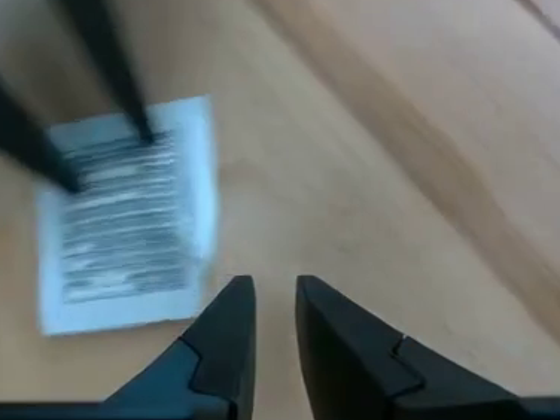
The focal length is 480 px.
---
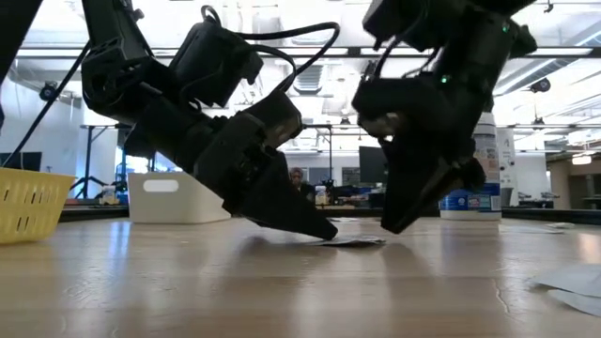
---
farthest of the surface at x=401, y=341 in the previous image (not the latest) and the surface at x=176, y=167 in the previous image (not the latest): The surface at x=176, y=167 in the previous image (not the latest)
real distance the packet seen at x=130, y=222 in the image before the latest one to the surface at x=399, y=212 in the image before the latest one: 67 mm
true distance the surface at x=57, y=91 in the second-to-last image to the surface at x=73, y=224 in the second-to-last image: 38 mm
